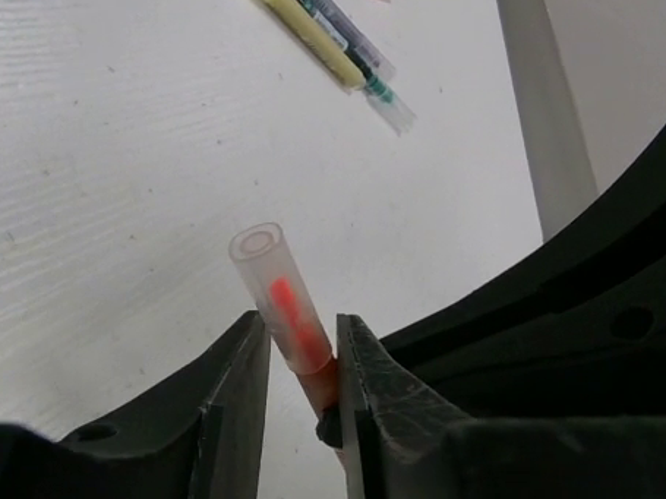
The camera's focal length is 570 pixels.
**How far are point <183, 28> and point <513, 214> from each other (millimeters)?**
around 407mm

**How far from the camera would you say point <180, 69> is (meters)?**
around 0.241m

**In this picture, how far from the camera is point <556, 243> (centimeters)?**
around 14.9cm

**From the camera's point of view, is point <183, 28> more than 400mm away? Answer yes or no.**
no

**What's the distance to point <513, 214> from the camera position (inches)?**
around 22.3in

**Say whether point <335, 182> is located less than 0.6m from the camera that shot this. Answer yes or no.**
yes

